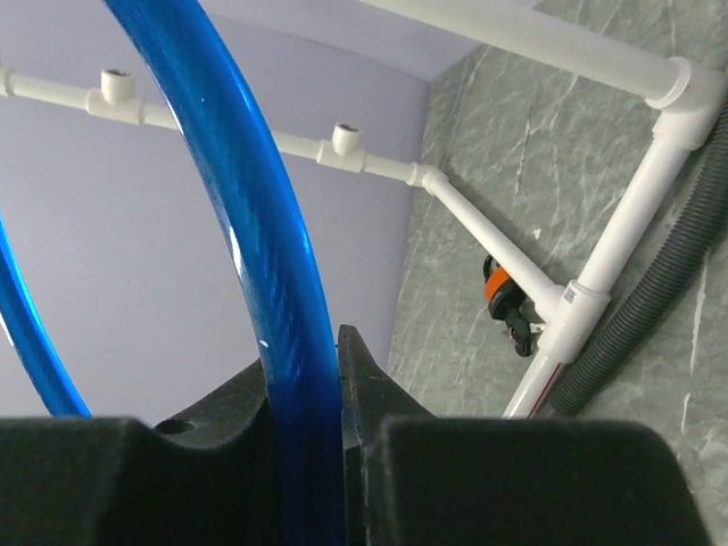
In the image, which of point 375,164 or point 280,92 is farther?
point 280,92

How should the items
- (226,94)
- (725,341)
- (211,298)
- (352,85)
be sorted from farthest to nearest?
(352,85)
(211,298)
(725,341)
(226,94)

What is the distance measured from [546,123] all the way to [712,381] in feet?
0.998

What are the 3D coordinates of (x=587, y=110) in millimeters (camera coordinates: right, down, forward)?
(209, -152, 471)

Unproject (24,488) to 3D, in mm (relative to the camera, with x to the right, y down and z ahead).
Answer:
(-22, 14, 31)

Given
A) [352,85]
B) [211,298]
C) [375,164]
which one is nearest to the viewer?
[375,164]

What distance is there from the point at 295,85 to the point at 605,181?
0.519 metres

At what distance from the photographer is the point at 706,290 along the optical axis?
0.340 meters

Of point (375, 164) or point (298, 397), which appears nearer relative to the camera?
point (298, 397)

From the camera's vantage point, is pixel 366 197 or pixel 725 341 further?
pixel 366 197

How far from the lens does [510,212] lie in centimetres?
56.4

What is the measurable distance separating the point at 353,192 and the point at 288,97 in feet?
0.601

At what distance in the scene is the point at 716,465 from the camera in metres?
0.317

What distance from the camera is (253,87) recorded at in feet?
2.498

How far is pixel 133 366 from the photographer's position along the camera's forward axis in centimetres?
72.2

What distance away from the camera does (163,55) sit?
75 mm

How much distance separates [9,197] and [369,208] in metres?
0.530

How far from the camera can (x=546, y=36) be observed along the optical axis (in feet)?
0.976

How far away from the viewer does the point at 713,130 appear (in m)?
0.346

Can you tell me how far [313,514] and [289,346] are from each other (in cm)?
3.1

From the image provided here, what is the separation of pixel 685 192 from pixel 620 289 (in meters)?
0.086

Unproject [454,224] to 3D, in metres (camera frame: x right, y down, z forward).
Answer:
(0.122, -0.066, 0.681)

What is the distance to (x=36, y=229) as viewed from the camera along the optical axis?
2.215 feet
